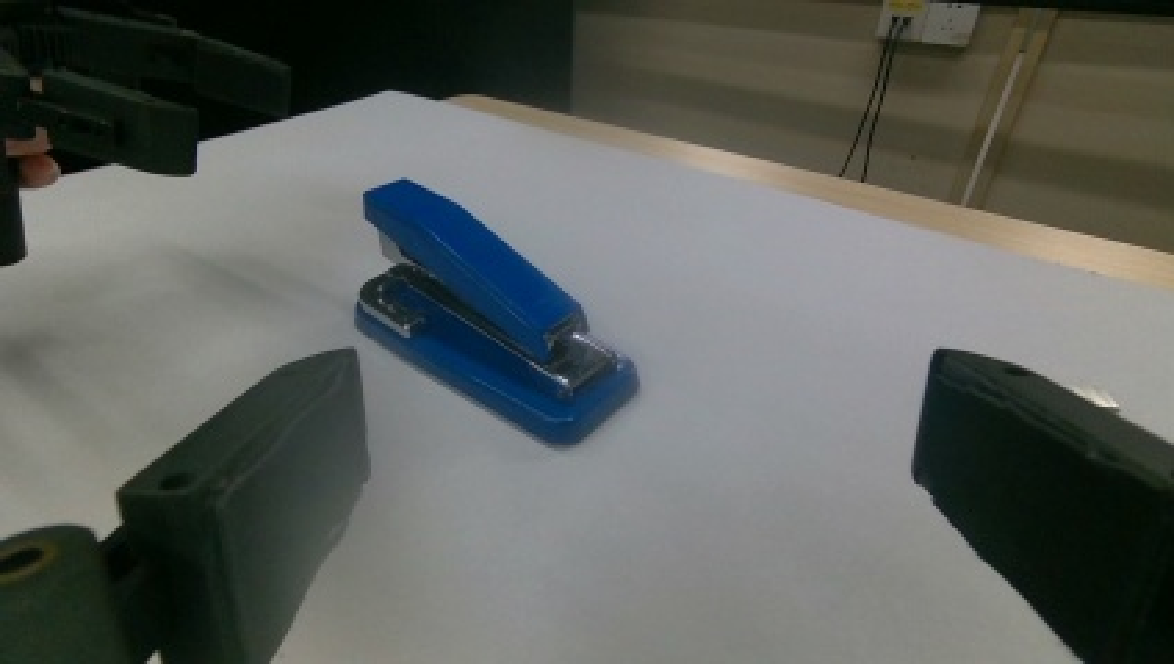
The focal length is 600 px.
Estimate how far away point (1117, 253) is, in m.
0.37
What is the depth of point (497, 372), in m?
0.23
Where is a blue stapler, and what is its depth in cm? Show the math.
Pixel: (463, 308)
Opposite edges: (444, 380), (521, 258)
Size in the image = √((521 − 444)² + (380 − 258)²) = 144 px
Physical size ≈ 5.7 cm
Distance from the camera = focal length × physical size / size in the image = 600 × 5.7 / 144 = 23.8 cm
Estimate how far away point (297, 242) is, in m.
0.34
